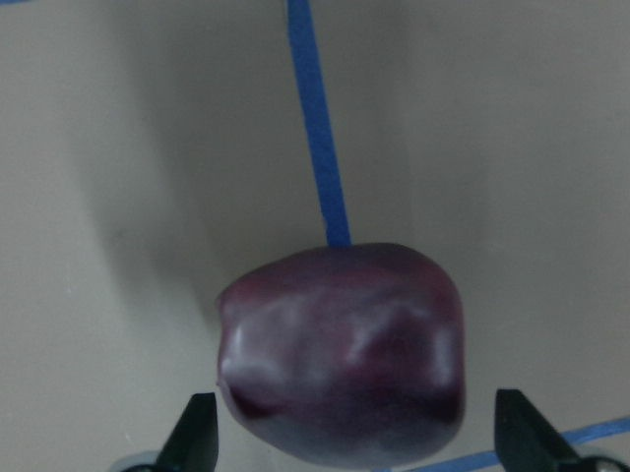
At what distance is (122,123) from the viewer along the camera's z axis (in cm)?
16.6

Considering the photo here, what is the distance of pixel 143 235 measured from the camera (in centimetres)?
17.7

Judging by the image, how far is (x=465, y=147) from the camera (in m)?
0.183

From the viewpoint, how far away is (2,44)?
0.507 ft

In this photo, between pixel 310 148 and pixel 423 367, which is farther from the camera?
pixel 310 148

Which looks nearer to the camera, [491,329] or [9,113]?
[9,113]

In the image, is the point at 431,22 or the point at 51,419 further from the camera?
the point at 51,419

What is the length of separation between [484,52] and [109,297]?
6.89 inches

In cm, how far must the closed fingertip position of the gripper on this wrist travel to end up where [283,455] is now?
7.2

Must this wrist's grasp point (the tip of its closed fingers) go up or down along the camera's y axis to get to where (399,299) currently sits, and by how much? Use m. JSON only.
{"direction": "up", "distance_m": 0.039}

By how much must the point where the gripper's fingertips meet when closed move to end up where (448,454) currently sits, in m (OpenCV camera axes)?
(0.051, 0.048, 0.062)

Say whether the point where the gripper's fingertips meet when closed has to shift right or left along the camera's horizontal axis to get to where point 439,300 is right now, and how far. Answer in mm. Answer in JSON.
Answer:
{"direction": "right", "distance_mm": 25}

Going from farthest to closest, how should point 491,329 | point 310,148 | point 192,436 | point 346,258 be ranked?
1. point 491,329
2. point 310,148
3. point 346,258
4. point 192,436

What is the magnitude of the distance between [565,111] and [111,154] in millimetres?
178

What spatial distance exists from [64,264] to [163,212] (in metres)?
0.043

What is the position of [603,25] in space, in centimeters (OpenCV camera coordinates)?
(11.2, -8.3, 17.7)

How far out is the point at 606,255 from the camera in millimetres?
203

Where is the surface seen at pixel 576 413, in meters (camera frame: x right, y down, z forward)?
(0.127, 0.087, 0.224)

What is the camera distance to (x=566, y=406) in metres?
0.222

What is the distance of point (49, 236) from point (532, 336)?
20.9 cm

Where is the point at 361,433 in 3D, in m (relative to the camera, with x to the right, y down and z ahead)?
(0.013, 0.060, 0.140)

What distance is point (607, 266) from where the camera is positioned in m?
0.205

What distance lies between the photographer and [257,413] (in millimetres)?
140

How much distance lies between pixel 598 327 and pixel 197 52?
211 mm

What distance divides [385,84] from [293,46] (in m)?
0.037

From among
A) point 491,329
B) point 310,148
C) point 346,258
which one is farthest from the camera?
point 491,329

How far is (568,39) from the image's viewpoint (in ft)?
0.581
